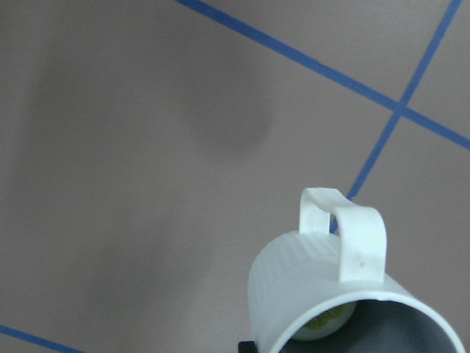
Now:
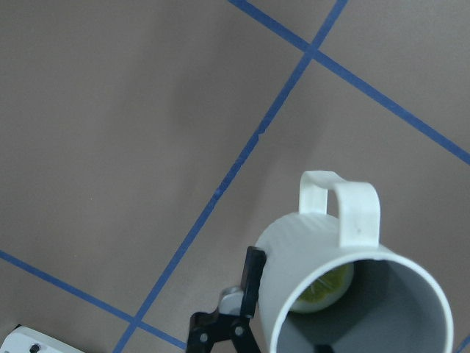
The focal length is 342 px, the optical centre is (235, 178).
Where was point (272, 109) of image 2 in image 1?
[363, 171]
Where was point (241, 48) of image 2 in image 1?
[330, 116]
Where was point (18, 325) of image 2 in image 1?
out of view
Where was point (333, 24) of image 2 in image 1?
[420, 81]
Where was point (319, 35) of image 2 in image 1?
[406, 93]
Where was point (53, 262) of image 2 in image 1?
out of view
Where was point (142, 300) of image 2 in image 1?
out of view
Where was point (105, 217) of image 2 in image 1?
[199, 302]
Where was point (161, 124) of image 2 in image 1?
[252, 202]
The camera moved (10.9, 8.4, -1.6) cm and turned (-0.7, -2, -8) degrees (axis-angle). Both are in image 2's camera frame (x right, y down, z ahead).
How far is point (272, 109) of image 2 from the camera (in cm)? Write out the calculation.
Match in image 1: (363, 171)
Lens distortion: small
Without the rotation = (363, 171) rotated by (0.7, 2, 8) degrees = (377, 186)
Disparity in x = 377 - 272 = 105 px
Pixels from centre = 377 - 235 = 142 px
Depth = (focal length · move right - pixels from centre · move ahead) / disparity = (342 · 10.9 - 142 · (-1.6)) / 105 = (3727.8 - (-227.2)) / 105 = 3955 / 105 = 37.7 cm
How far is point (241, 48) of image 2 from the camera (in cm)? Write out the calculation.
Match in image 1: (330, 116)
Lens distortion: small
Without the rotation = (330, 116) rotated by (0.7, 2, 8) degrees = (351, 126)
Disparity in x = 351 - 241 = 110 px
Pixels from centre = 351 - 235 = 116 px
Depth = (focal length · move right - pixels from centre · move ahead) / disparity = (342 · 10.9 - 116 · (-1.6)) / 110 = (3727.8 - (-185.6)) / 110 = 3913.4 / 110 = 35.6 cm
